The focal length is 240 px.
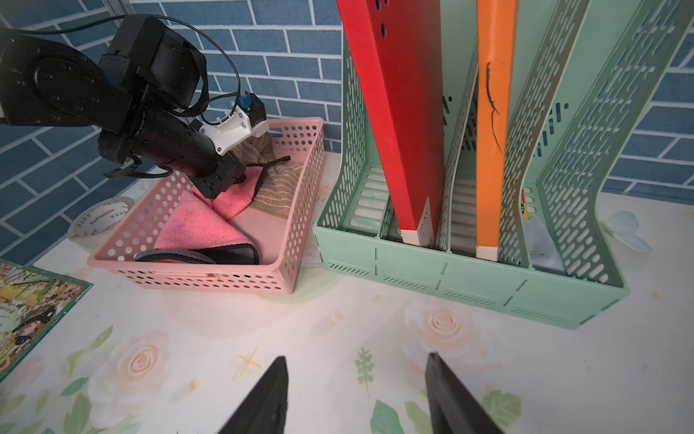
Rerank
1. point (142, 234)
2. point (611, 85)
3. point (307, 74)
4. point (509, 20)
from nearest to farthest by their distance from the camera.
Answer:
point (509, 20)
point (611, 85)
point (142, 234)
point (307, 74)

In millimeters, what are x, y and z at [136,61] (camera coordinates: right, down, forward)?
(-221, -157, 252)

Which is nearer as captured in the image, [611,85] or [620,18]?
[620,18]

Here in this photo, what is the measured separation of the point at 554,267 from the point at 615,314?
83 mm

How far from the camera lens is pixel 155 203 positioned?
1.272 feet

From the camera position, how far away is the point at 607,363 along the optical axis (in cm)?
27.0

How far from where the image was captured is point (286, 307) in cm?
33.8

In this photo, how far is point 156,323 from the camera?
336 millimetres

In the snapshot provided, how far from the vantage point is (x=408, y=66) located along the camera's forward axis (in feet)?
0.703

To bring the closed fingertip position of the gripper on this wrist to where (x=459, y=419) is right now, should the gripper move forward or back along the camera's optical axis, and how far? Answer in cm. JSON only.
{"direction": "back", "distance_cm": 3.1}

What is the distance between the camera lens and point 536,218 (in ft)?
1.225

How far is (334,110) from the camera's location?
52.7 centimetres

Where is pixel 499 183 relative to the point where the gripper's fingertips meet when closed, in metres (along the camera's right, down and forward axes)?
(0.124, -0.082, 0.107)

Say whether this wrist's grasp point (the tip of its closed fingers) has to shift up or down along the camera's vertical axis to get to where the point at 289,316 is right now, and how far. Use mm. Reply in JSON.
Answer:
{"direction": "down", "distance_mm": 65}

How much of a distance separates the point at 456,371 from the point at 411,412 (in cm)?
6.6

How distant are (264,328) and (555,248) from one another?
1.337 ft

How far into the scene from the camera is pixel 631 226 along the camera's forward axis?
38.1 cm

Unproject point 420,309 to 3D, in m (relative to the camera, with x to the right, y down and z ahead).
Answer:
(0.094, 0.105, 0.323)

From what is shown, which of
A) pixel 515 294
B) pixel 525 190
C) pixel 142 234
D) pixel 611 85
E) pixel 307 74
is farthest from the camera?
pixel 307 74

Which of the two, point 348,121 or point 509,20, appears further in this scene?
point 348,121

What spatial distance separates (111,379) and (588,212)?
614mm

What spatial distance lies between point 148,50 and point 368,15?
257 millimetres

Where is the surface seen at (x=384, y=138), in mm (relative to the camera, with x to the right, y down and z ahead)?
(30, -68, 208)

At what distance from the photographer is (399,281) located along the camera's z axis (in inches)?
13.10

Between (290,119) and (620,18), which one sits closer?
(620,18)

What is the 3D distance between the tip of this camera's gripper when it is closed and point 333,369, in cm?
22.0

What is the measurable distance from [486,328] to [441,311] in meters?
0.055
